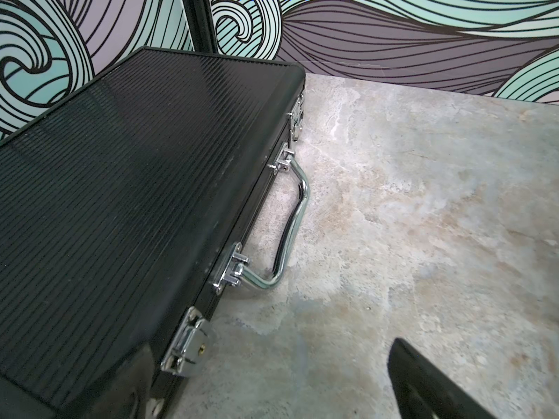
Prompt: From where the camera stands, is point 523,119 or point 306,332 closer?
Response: point 306,332

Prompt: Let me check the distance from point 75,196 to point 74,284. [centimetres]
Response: 6.3

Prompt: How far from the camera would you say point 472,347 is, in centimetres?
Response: 15.5

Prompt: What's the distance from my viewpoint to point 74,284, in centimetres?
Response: 11.4

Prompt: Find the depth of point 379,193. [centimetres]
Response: 22.9

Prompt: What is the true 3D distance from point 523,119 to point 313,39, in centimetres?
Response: 28.9

